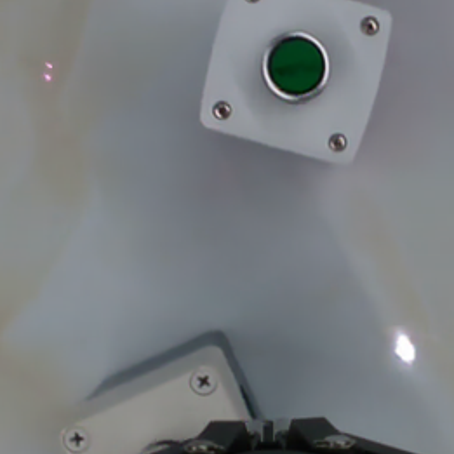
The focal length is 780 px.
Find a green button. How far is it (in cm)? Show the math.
Position in the image: (296, 66)
Endpoints: (295, 35), (295, 100)
Size in pixels = 100 - 35 = 65 px
Physical size ≈ 2.7 cm
Distance from the camera = focal length * physical size / size in pixels = 780 * 2.7 / 65 = 32.4 cm
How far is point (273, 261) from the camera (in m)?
0.423
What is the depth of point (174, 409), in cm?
34.4
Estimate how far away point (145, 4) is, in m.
0.413
